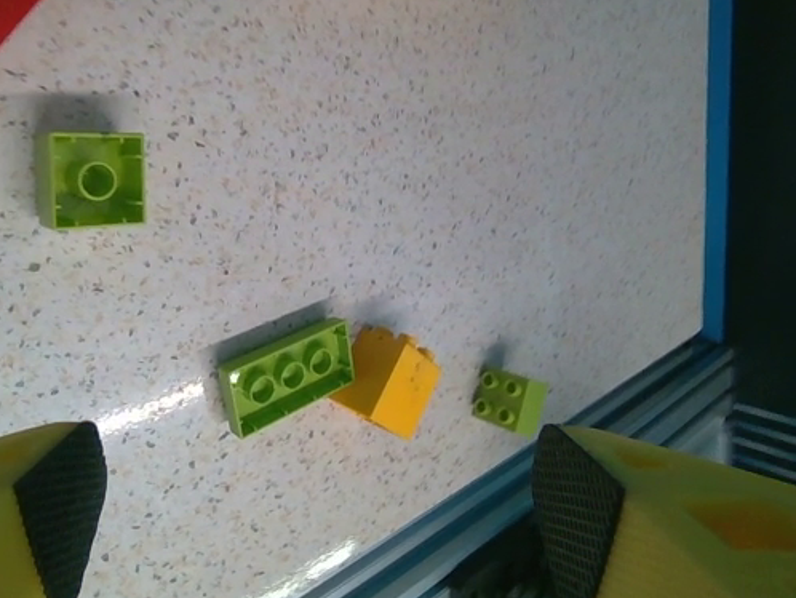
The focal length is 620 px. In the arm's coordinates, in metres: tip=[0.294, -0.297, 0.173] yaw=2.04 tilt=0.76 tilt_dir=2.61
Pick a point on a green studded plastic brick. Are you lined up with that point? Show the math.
Green studded plastic brick: pixel (96, 179)
Where the gripper would land if lowered straight down: (37, 291)
Error right in the image ≈ 0.016 m
Error up in the image ≈ 0.040 m
Image right, in the arm's axes = (cos(yaw), sin(yaw)) = (cos(2.04), sin(2.04)) = (-0.452, 0.892)
Image up, in the arm's axes = (-sin(yaw), cos(yaw)) = (-0.892, -0.452)
Move = error right × image right + error up × image up = 0.016 × (-0.452, 0.892) + 0.040 × (-0.892, -0.452) = (-0.043, -0.004) m
Goal = tip + move = (0.294, -0.297) + (-0.043, -0.004) = (0.251, -0.301) m
Distance to move = √((-0.043)² + (-0.004)²) = 0.043 m
Lined up (within 0.02 m)? 0.043 ≥ 0.02, so no
